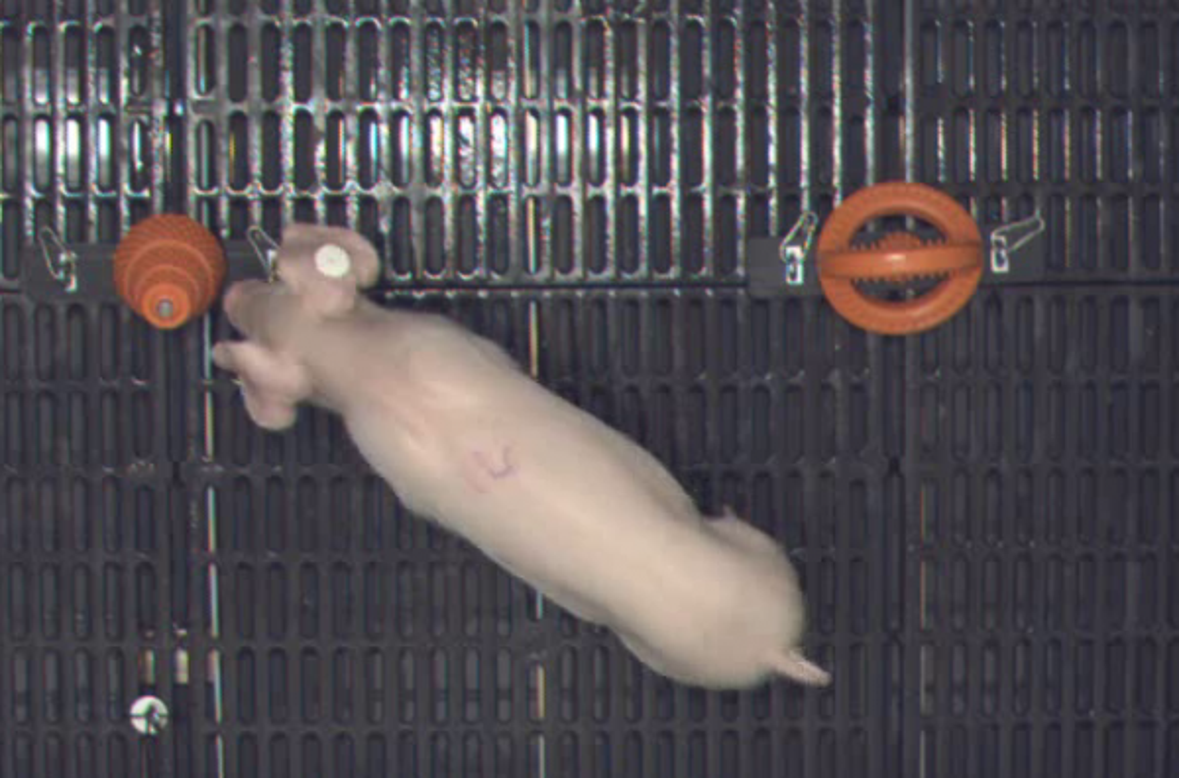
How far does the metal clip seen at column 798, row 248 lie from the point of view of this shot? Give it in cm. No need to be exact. 216
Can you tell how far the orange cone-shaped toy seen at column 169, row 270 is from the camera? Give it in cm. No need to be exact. 202
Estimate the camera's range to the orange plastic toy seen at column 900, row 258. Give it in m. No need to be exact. 2.00
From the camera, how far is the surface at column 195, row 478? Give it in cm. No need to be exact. 218
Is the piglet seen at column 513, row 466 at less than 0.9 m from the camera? no
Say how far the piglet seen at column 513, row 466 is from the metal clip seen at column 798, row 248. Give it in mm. 433
